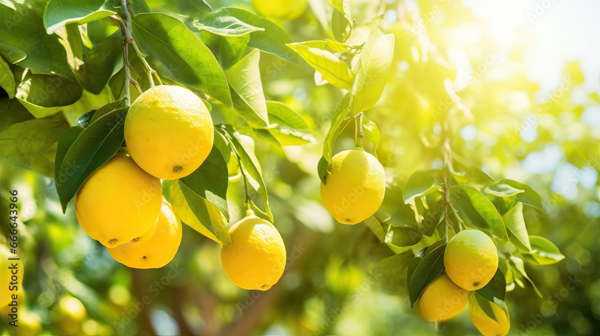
In terms of depth, which comes first from the camera: the dark green leaf at (90, 153) or the spot at pixel (14, 36)?

dark green leaf at (90, 153)

In terms of depth, which comes first from the camera: the spot at pixel (36, 153) or the blurred green leaf at (182, 53)?

blurred green leaf at (182, 53)

What distance separates the ripe lemon at (169, 132) from the camera? Report lengths in millimeters. Number only.

517

does the camera sit more than 390 mm from the spot at pixel (140, 34)

yes

How far is the blurred green leaf at (182, 53) located from the dark green leaf at (90, 153)? Report lengths in millimeters. Number only.

114

In this picture, how far from the camera is the spot at pixel (197, 51)? Report lengths in millimeters. Number only.

568

